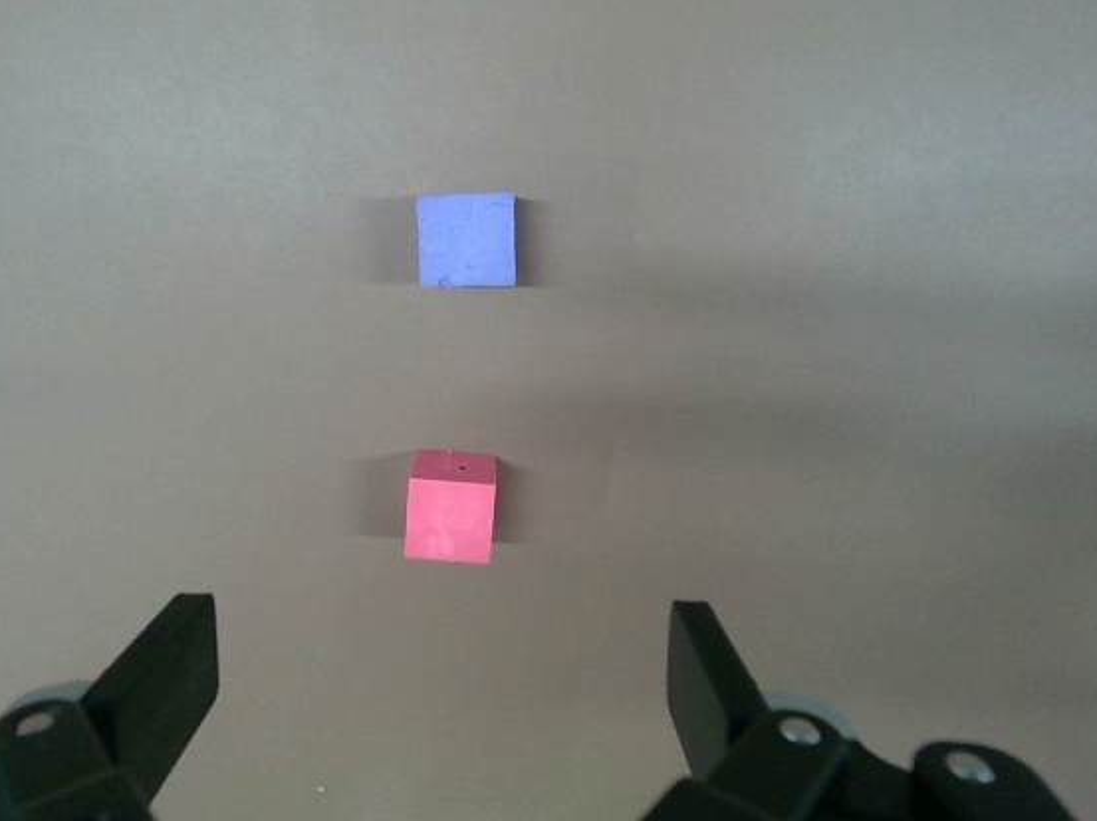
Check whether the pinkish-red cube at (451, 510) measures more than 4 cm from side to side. yes
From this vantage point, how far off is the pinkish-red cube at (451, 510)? 52.8 cm
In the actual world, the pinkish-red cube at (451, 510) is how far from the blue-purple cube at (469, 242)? 18.3 cm
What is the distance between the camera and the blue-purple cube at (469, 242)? 49.1 cm
